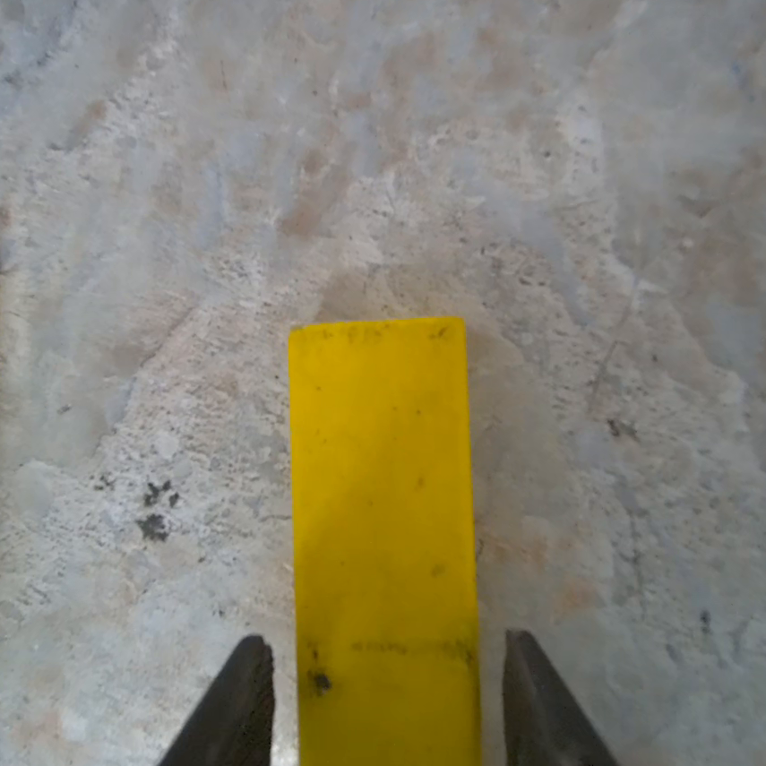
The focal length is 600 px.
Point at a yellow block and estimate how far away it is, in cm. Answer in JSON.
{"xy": [390, 718], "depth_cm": 9.4}
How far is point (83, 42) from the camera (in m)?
0.130
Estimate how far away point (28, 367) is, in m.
0.128
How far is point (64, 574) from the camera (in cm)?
12.4
